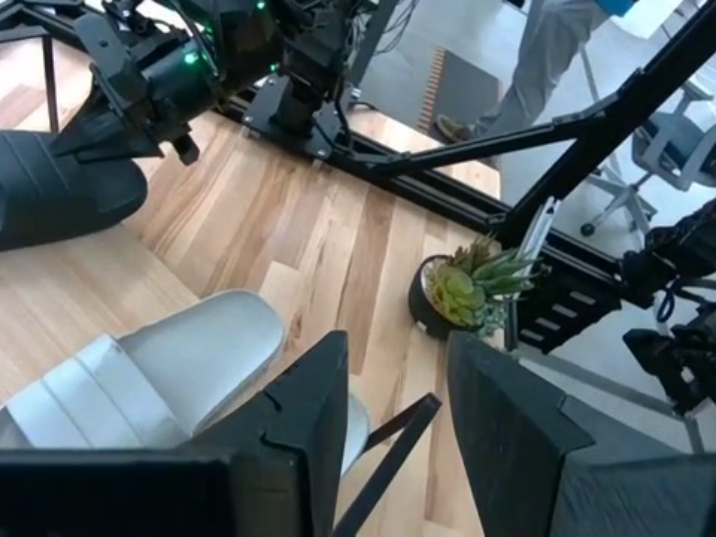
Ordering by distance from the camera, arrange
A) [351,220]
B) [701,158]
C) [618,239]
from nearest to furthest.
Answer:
[351,220] → [701,158] → [618,239]

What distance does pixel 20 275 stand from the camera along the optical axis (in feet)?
1.278

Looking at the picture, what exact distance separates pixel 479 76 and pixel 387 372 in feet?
9.088

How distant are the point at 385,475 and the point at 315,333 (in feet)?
0.856

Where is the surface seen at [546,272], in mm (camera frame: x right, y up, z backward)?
(304, -6, -775)

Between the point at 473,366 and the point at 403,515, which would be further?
the point at 403,515

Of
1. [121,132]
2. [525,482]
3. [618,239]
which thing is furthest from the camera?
[618,239]

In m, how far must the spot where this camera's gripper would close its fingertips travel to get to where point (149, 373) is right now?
0.310

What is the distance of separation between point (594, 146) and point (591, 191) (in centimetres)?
245.7

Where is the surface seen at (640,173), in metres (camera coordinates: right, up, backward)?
(1.607, 0.540, -2.719)

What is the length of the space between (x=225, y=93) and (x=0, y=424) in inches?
11.04

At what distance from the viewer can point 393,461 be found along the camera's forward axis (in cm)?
28.3

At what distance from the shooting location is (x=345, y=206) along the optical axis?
2.165 feet

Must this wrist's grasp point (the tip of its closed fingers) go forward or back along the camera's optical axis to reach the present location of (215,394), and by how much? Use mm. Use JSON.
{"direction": "forward", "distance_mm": 263}

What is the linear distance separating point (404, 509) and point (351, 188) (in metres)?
0.418

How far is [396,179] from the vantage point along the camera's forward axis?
71.1cm

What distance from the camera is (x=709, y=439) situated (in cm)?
200.7

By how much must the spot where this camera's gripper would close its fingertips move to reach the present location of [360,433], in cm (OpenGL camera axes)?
(-0.9, -11.3, -27.9)

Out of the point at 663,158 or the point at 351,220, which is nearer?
the point at 351,220

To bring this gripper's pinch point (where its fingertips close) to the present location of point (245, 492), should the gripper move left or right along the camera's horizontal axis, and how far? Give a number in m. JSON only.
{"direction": "left", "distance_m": 0.019}

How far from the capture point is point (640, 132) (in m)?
2.377

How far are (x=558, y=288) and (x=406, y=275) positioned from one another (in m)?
0.310

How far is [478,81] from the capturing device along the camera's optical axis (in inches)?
112.01

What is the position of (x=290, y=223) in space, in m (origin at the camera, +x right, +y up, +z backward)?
(-0.084, 0.057, -0.603)

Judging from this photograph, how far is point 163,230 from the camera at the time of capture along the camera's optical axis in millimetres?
524

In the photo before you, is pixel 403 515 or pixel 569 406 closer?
pixel 569 406

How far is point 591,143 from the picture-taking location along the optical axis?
0.607 m
